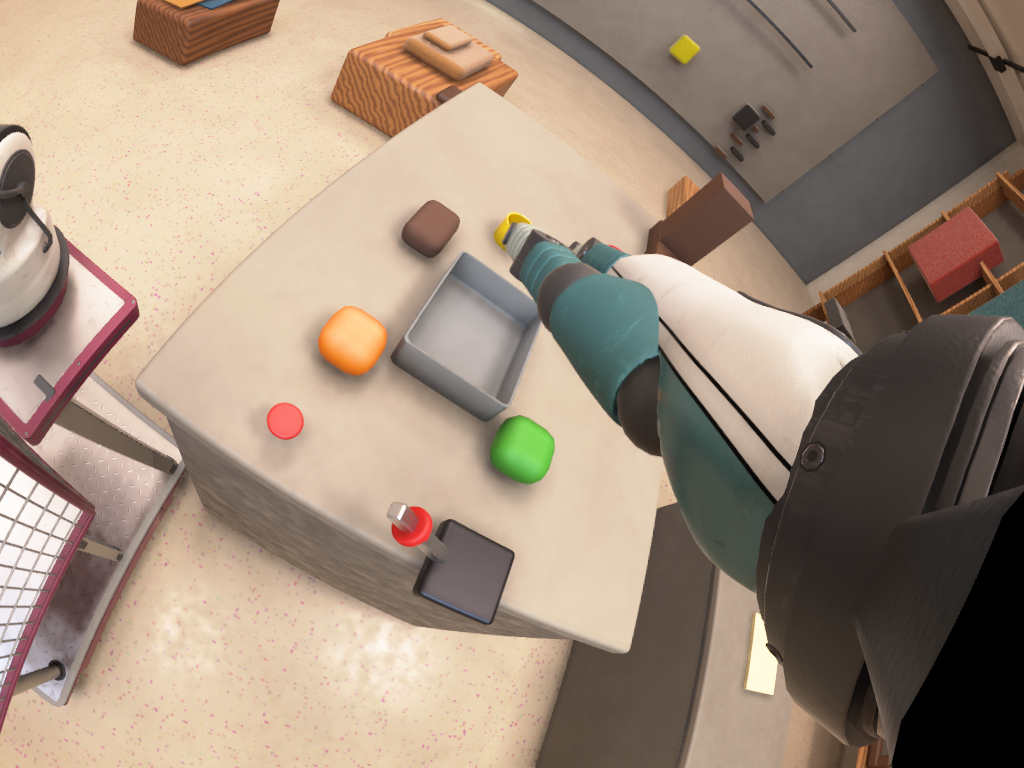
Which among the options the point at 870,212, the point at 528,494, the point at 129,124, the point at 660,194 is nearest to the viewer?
the point at 528,494

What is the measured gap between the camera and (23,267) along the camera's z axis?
0.857 ft

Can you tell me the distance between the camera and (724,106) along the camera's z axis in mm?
4133

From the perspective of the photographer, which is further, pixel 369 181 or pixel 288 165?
pixel 288 165

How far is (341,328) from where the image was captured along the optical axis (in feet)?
1.654

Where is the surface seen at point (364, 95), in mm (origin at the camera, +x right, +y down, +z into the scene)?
(-735, -1438, 1905)

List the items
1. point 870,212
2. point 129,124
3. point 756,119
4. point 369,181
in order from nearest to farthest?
point 369,181, point 129,124, point 756,119, point 870,212

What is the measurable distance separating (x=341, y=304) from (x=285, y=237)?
0.135 m

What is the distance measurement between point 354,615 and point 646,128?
17.104ft

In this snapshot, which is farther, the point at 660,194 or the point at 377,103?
the point at 660,194

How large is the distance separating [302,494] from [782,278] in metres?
5.847

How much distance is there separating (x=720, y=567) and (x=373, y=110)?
2.470 m

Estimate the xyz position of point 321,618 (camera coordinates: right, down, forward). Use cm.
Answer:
(-53.3, 65.6, 109.9)

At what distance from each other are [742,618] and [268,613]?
4.379 ft

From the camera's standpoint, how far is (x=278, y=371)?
49.5 centimetres

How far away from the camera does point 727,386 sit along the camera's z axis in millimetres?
66

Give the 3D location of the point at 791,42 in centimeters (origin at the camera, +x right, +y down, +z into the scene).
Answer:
(284.9, -348.1, 316.5)

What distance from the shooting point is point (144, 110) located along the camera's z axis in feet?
4.403

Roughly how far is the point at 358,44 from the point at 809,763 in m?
5.636

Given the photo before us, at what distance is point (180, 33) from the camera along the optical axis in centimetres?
136.5

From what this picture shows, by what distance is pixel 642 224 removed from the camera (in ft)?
3.839

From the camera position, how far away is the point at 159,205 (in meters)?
1.273
